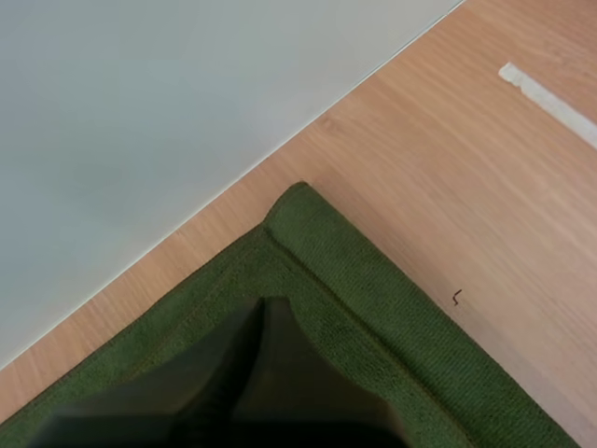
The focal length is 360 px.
Operator: Need to know how much deeper the spot at pixel 94,362 is than the spot at pixel 124,198.
Robot: That's about 3.6 cm.
Operator: Please compute the straight-line distance between the spot at pixel 352,340 and the spot at pixel 94,362.
Robot: 16.7 cm or so.
Operator: Estimate how far from the lens the spot at pixel 407,365 is.
Robot: Somewhere near 20.0 cm.
Operator: Give me the depth of the spot at pixel 352,340.
Robot: I'd say 20.6 cm.
